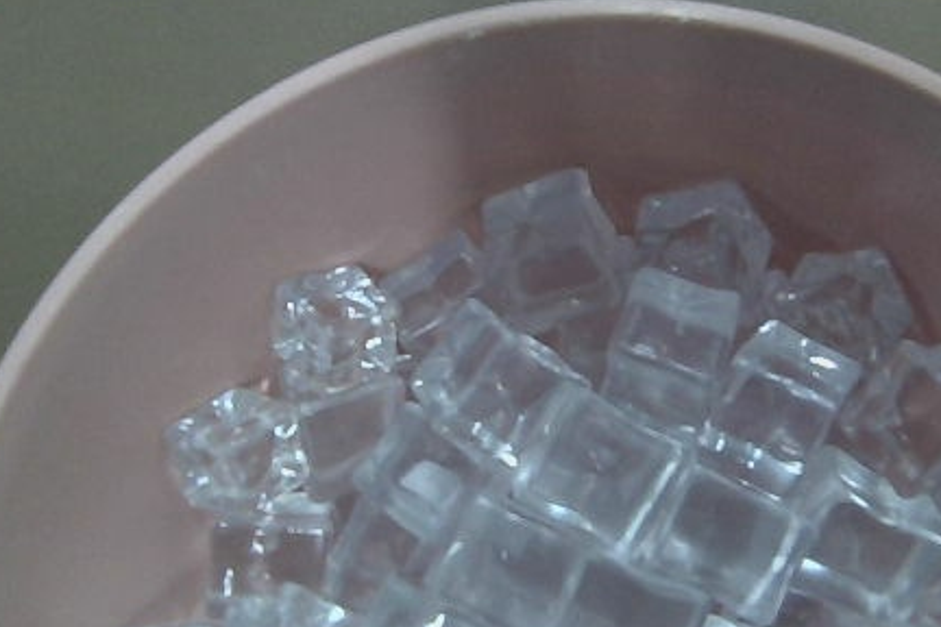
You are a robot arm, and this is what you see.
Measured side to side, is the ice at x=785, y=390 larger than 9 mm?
Yep
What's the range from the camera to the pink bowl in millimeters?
Around 172 mm
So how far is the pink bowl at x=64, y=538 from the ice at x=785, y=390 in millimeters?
Around 130 mm
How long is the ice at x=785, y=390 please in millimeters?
Around 30 mm
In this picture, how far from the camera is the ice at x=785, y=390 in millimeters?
Around 187 mm
